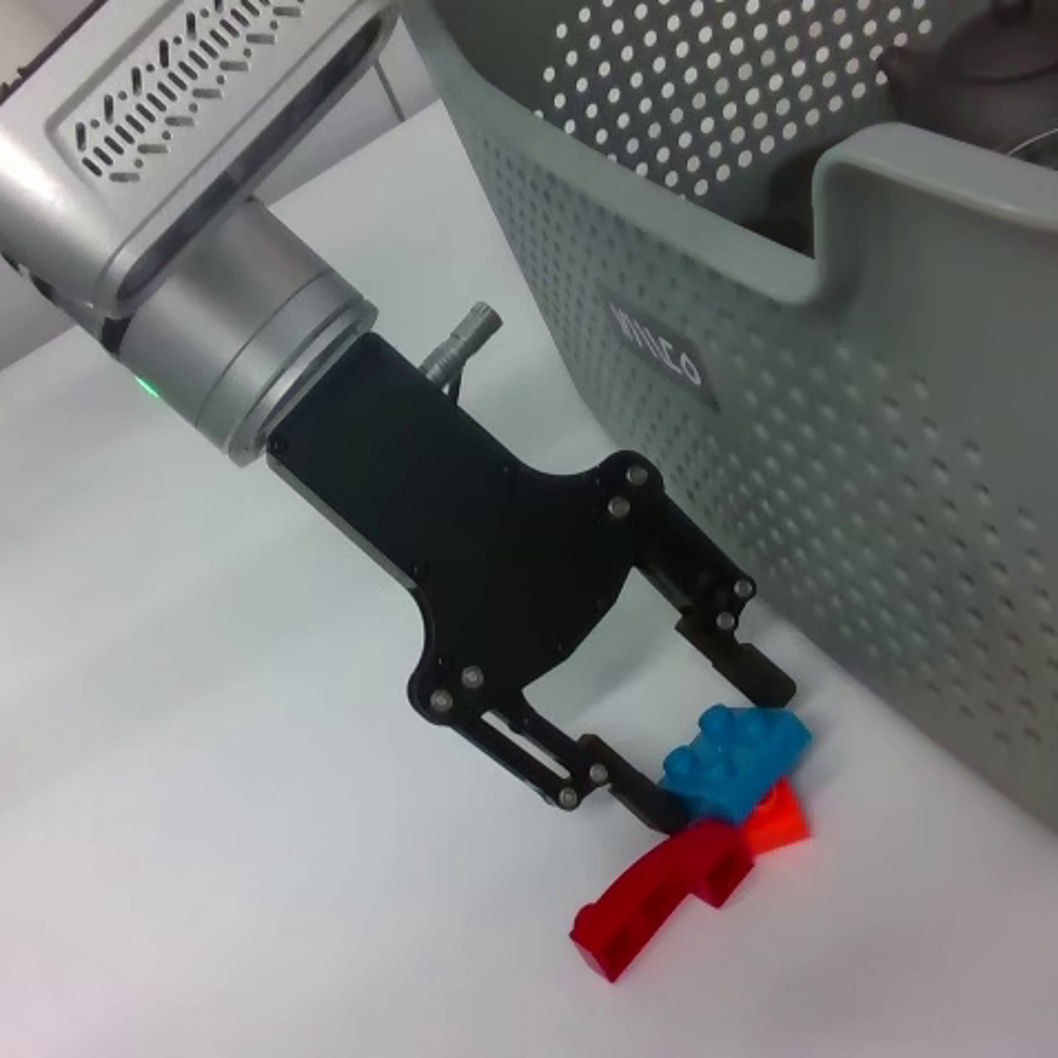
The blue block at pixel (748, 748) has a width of 34 millimeters.
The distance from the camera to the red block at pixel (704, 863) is 333 millimeters.
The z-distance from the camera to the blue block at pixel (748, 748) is 346 millimeters.
